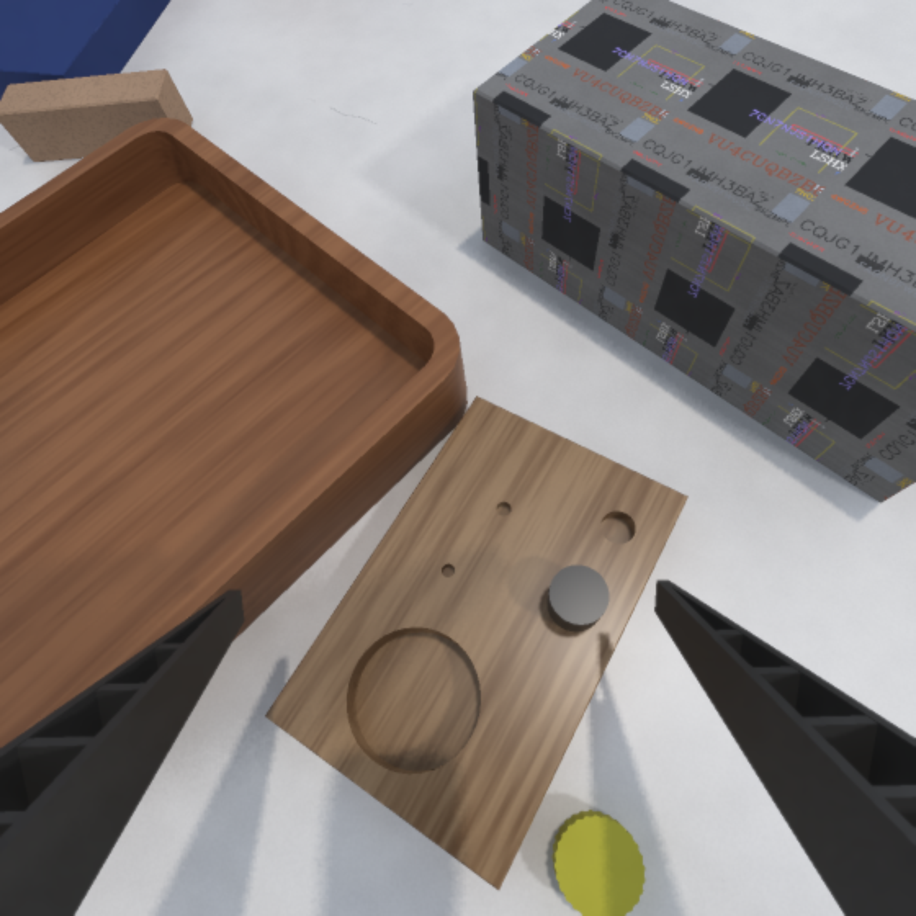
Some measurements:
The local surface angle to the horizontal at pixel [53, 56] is 0 deg.
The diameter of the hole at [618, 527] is 1.1 centimetres.
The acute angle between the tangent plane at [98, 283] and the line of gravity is 90 deg.
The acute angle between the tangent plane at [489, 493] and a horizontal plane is 0 deg.
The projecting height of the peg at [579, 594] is 1.4 centimetres.
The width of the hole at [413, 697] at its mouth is 3.9 centimetres.
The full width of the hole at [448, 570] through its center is 0.4 centimetres.
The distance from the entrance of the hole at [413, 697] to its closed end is 1.1 centimetres.
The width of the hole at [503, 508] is 0.5 centimetres.
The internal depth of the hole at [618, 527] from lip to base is 0.6 centimetres.
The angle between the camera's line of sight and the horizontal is 65 deg.
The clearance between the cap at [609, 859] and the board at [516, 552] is 0.8 centimetres.
